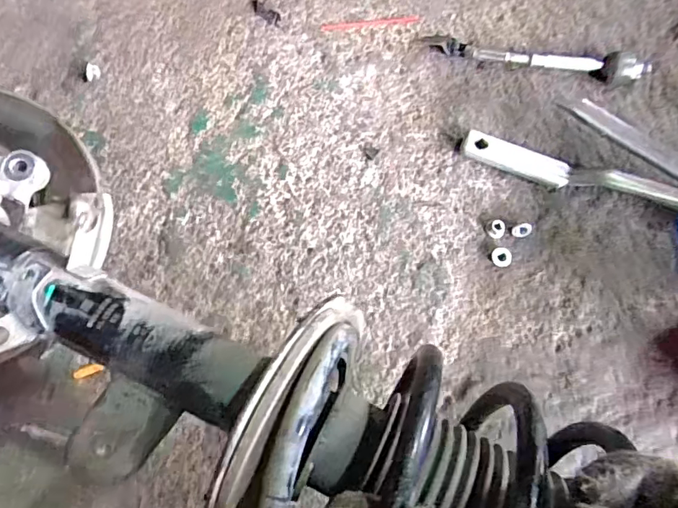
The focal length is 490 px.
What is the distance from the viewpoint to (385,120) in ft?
1.884

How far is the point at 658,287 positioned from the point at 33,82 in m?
0.743

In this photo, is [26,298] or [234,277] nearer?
[26,298]

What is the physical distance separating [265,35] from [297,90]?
0.085 m

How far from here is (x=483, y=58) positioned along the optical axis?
0.589 metres

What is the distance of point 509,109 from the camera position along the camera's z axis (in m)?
0.585

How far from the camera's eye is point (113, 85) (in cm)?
58.0

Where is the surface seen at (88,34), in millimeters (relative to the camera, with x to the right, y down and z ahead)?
(-302, -265, 596)

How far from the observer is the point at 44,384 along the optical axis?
494 millimetres

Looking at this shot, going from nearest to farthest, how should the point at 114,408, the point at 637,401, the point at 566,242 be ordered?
the point at 114,408 < the point at 637,401 < the point at 566,242

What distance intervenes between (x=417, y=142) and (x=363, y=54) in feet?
0.427

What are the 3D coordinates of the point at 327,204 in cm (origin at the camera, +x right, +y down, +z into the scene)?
(-1.3, -5.5, 54.4)

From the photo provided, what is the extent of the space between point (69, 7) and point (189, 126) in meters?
0.226

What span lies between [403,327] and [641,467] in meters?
0.314

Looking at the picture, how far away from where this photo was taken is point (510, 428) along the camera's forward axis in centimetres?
48.3

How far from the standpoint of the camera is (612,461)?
0.209m

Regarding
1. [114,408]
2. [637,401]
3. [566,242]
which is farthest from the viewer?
[566,242]

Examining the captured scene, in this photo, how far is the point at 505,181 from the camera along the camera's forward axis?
55.9 centimetres

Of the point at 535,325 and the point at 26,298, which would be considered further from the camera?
the point at 535,325

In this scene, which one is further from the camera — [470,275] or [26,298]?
[470,275]

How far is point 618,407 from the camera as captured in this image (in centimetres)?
49.0

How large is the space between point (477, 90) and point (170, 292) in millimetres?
421

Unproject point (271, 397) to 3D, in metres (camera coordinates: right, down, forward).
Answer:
(-0.033, 0.070, 0.240)
